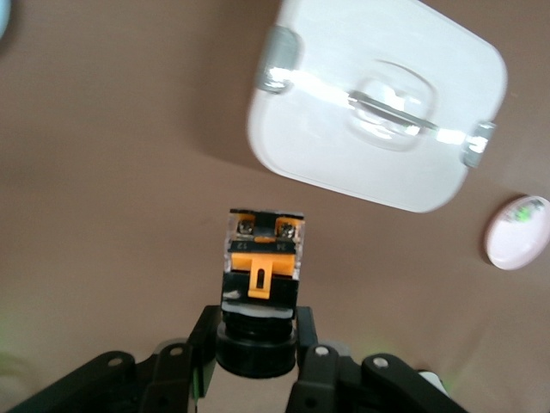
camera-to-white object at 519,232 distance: 0.758 m
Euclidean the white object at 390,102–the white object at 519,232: 0.573 m
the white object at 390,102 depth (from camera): 0.409 m
